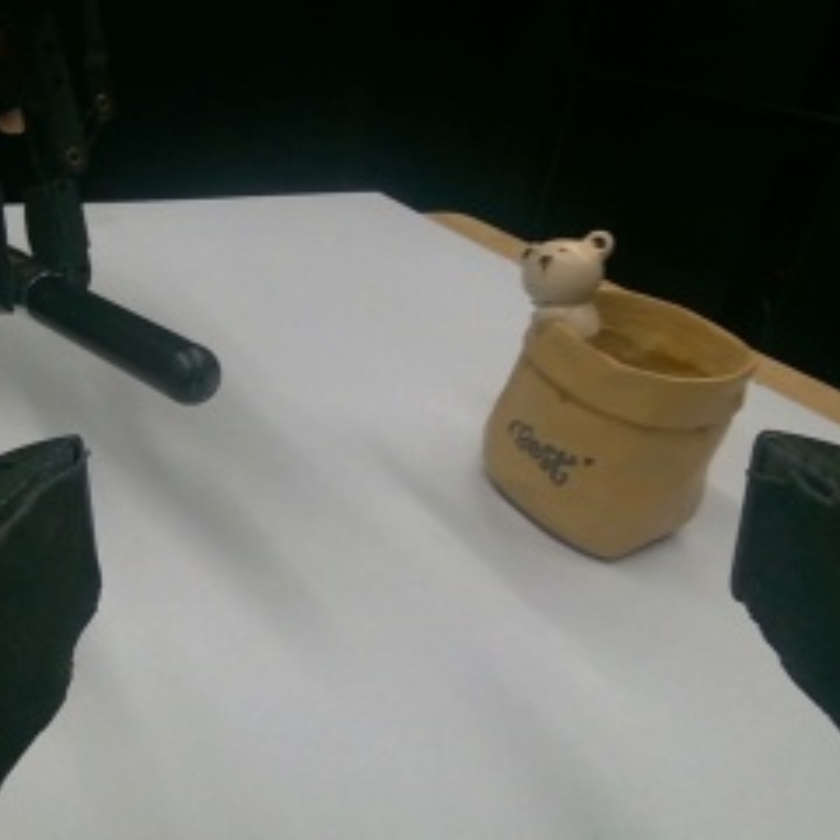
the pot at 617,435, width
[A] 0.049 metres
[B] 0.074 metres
[B] 0.074 metres
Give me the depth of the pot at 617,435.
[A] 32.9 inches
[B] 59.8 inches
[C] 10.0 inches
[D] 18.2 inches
[C] 10.0 inches
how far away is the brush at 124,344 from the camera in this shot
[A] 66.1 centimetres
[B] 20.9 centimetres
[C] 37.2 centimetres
[B] 20.9 centimetres
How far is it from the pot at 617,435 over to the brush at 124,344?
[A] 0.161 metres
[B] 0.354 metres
[A] 0.161 metres
